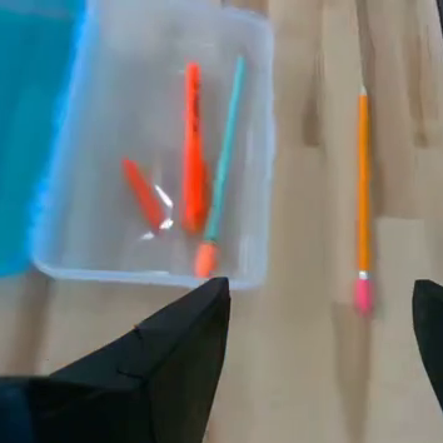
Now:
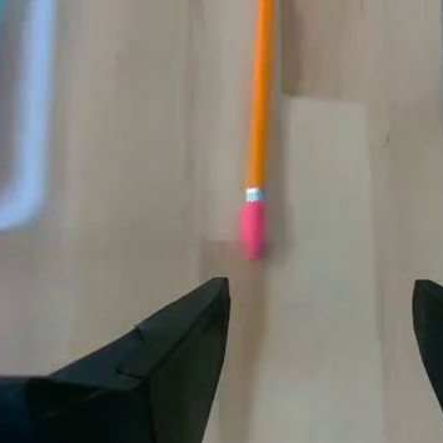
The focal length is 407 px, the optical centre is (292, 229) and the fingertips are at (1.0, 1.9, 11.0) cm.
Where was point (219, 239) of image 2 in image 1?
[343, 302]
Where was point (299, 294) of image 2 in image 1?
[391, 338]
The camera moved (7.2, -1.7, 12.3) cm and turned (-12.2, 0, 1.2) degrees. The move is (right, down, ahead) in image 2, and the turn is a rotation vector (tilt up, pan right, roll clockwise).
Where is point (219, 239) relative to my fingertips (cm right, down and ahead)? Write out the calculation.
Same point in image 1: (343, 302)
Lens distortion: small
With the camera's turn undone = (343, 302) rotated by (12.2, 0, -1.2) degrees = (343, 214)
Parallax in x = 343 − 219 = 124 px
Pixels from centre = 343 − 292 = 51 px
Depth = (focal length × move right − pixels from centre × move ahead) ÷ parallax = (407 × 7.2 − 51 × 12.3) ÷ 124 = (2930.4 − 627.3) ÷ 124 = 2303.1 ÷ 124 = 18.6 cm
Right of the camera = (x − centre x) × depth ÷ focal length = (219 − 292) × 18.6 ÷ 407 = -3.3 cm
Down from the camera = (y − centre y) × depth ÷ focal length = (239 − 229) × 18.6 ÷ 407 = 0.5 cm
Offset = (right, down, depth) − fingertips = (-3.3, 0.5, 18.6) − (1.0, 1.9, 11.0) = (-4.3, -1.4, 7.6) cm
Between the fingers? no
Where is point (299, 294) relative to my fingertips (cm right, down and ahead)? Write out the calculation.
Same point in image 1: (391, 338)
Lens distortion: small
With the camera's turn undone = (391, 338) rotated by (12.2, 0, -1.2) degrees = (389, 247)
Parallax in x = 389 − 299 = 90 px
Pixels from centre = 389 − 292 = 97 px
Depth = (focal length × move right − pixels from centre × move ahead) ÷ parallax = (407 × 7.2 − 97 × 12.3) ÷ 90 = (2930.4 − 1193.1) ÷ 90 = 1737.3 ÷ 90 = 19.3 cm
Right of the camera = (x − centre x) × depth ÷ focal length = (299 − 292) × 19.3 ÷ 407 = 0.3 cm
Down from the camera = (y − centre y) × depth ÷ focal length = (294 − 229) × 19.3 ÷ 407 = 3.1 cm
Offset = (right, down, depth) − fingertips = (0.3, 3.1, 19.3) − (1.0, 1.9, 11.0) = (-0.7, 1.2, 8.3) cm
Between the fingers? no
